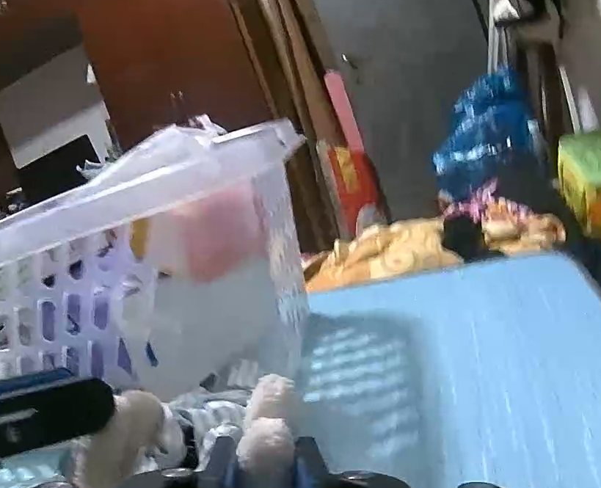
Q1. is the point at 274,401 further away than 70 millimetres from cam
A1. Yes.

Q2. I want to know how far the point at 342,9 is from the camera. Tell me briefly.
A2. 2477 millimetres, roughly.

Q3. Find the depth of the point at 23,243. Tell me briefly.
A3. 218 millimetres, roughly.

